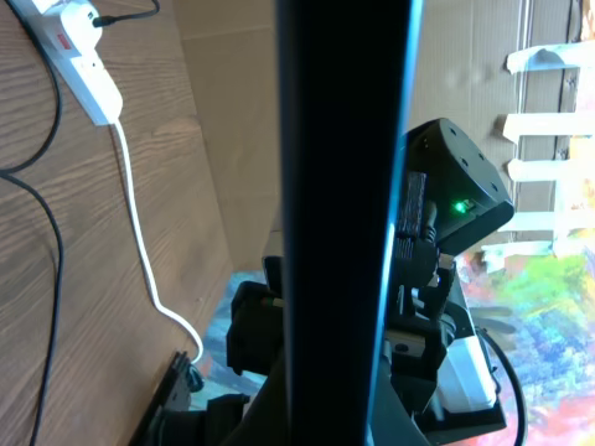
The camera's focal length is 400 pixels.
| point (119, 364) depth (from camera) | 55.3 cm. |
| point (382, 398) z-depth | 7.0 cm. |
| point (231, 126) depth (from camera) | 96.5 cm. |
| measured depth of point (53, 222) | 45.8 cm. |
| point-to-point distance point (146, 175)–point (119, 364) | 30.1 cm. |
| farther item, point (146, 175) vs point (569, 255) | Point (569, 255). |
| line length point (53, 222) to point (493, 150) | 89.2 cm. |
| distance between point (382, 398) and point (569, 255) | 120.6 cm. |
